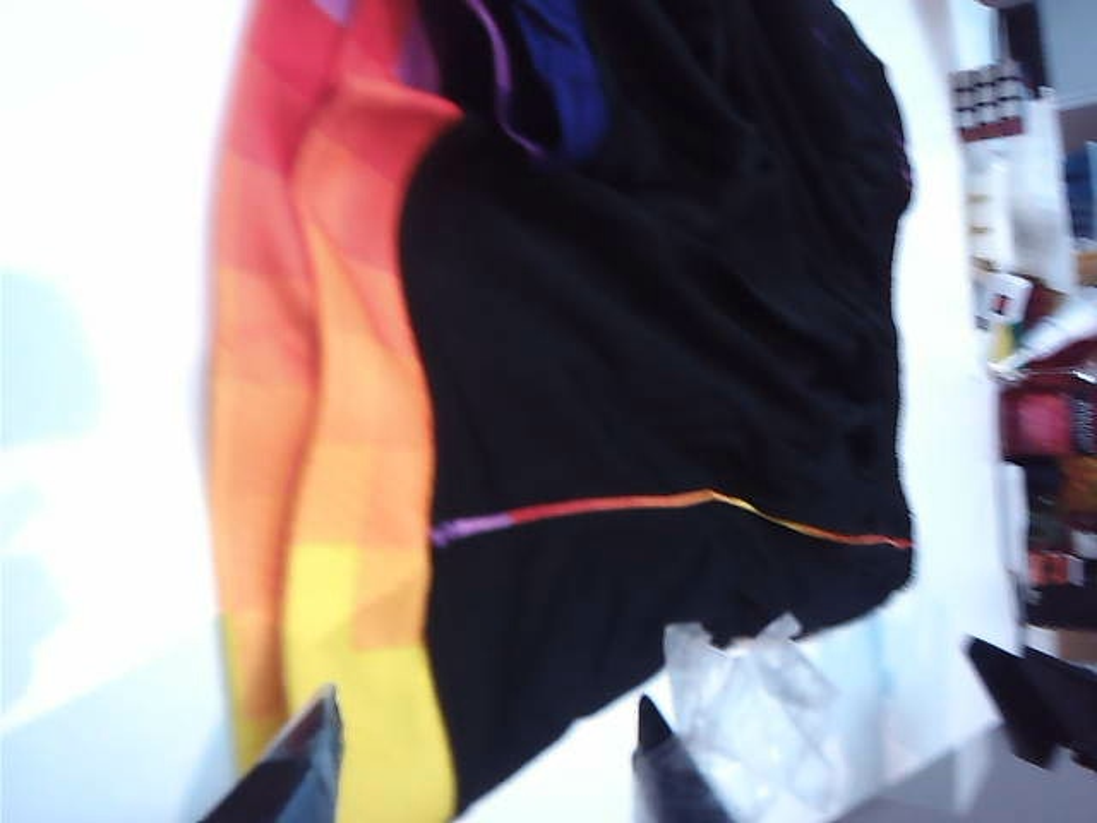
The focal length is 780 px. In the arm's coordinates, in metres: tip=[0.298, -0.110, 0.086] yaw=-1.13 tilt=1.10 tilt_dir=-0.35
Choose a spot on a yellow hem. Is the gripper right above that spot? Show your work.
Yellow hem: at (345, 652)
Spot straight below the gripper: (187, 666)
Offset right in the image ~ 0.027 m
Offset up in the image ~ 0.001 m
Image right, in the arm's axes = (cos(yaw), sin(yaw)) = (cos(-1.13), sin(-1.13)) = (0.427, -0.904)
Image up, in the arm's axes = (-sin(yaw), cos(yaw)) = (0.904, 0.427)
Move = offset right * image right + offset up * image up = 0.027 * (0.427, -0.904) + 0.001 * (0.904, 0.427) = (0.012, -0.024) m
Goal = tip + move = (0.298, -0.110) + (0.012, -0.024) = (0.310, -0.134) m
Distance to move = sqrt(0.012**2 + (-0.024)**2) = 0.027 m
Lined up (within 0.02 m)? 0.027 >= 0.02, so no
